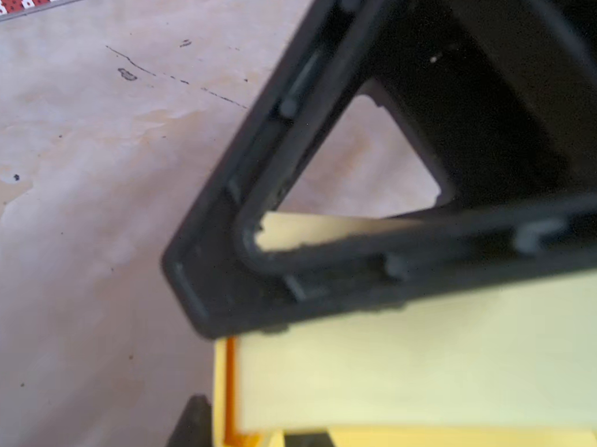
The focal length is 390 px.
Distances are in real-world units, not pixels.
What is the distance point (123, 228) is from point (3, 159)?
0.092 metres

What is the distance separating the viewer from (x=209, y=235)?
0.059m

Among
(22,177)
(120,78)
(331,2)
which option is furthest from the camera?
(120,78)

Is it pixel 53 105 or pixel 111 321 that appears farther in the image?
pixel 53 105

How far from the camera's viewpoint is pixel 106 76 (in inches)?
11.21

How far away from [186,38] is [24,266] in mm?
258

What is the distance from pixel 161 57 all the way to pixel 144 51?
0.019 metres

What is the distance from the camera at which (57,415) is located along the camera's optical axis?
13.6 centimetres

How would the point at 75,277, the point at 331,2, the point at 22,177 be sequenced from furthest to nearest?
1. the point at 22,177
2. the point at 75,277
3. the point at 331,2

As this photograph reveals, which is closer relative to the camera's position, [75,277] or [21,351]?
[21,351]

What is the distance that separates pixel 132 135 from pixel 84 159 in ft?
0.119

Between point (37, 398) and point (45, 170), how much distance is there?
126 millimetres

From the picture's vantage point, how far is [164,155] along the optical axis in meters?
0.238

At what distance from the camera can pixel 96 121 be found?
0.247m

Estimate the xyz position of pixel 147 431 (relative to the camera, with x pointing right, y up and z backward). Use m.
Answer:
(-0.055, -0.070, -0.140)

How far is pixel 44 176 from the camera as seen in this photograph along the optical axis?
0.207m

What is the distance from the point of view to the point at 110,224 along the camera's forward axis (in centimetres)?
19.4

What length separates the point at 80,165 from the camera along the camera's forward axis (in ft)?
0.714

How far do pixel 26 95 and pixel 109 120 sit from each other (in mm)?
67

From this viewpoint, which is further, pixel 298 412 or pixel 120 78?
pixel 120 78

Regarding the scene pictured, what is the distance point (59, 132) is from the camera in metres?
0.233

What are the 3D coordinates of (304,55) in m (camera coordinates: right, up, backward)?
(0.001, 0.022, -0.054)

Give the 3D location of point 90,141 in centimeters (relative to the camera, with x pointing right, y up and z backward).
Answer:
(-13.4, 4.9, -23.2)
